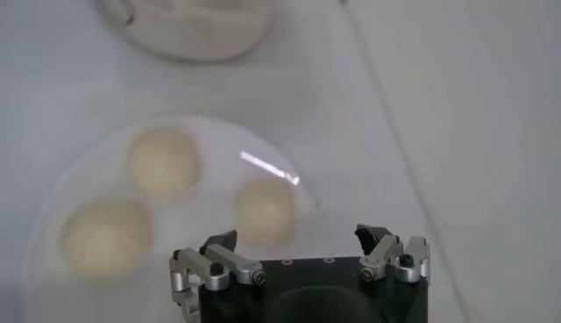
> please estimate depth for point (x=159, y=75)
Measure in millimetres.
409 mm, roughly.
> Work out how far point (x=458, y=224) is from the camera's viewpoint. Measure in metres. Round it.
I'd say 0.49 m.
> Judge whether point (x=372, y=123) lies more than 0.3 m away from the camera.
Yes.
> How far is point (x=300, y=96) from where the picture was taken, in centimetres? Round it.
Around 49 cm.
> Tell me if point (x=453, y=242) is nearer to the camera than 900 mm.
Yes.
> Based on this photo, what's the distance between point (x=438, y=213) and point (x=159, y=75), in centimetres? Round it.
Somewhere around 51 cm.
